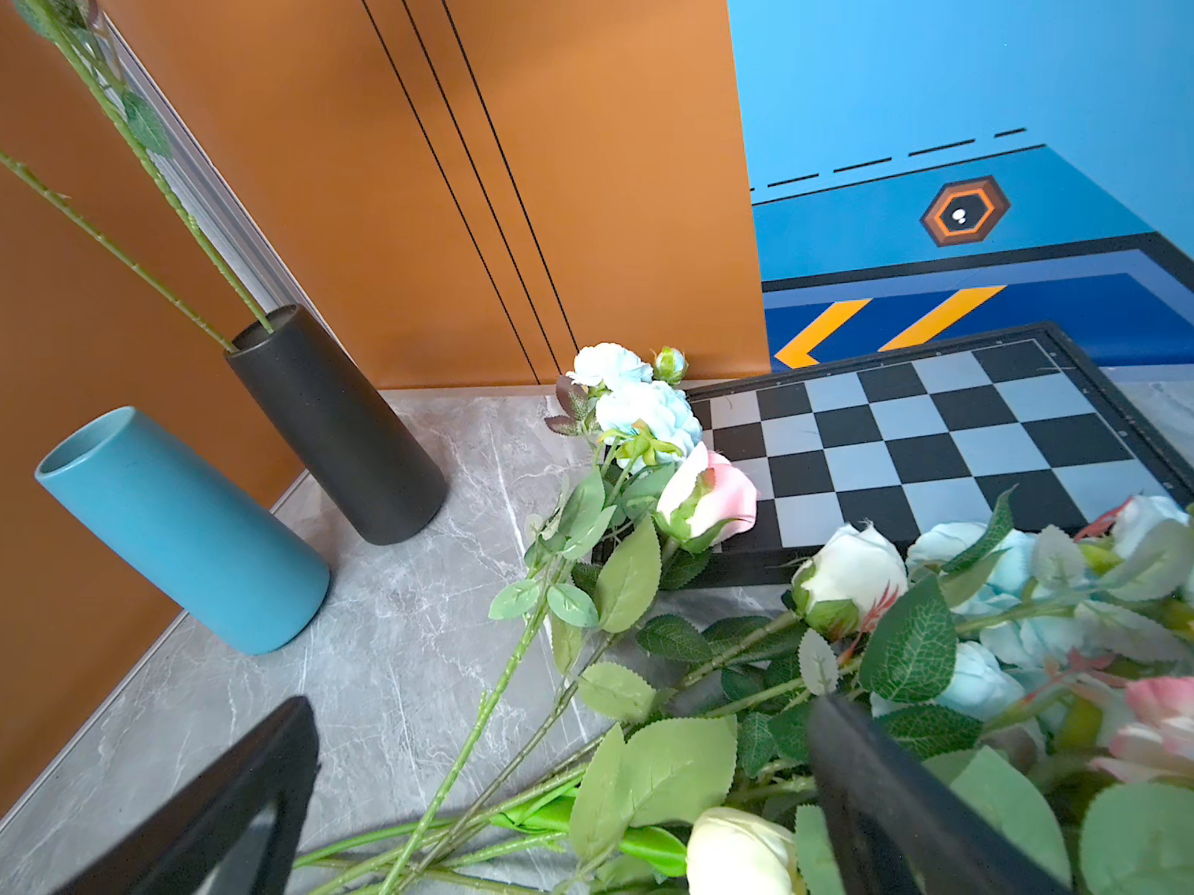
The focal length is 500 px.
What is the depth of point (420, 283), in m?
0.60
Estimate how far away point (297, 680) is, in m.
0.42
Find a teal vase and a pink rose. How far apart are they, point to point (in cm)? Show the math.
Teal vase: pixel (122, 473), depth ≈ 34.4 cm
Pink rose: pixel (709, 495), depth ≈ 29.4 cm
Difference across the image ≈ 38.7 cm
Depth difference = 34.4 - 29.4 = 5.0 cm
Straight-line distance = √(difference across the image² + depth difference²) = √(38.7² + 5.0²) = 39.0 cm
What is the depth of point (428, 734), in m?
0.34
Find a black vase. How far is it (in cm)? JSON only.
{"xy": [371, 468], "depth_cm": 43.8}
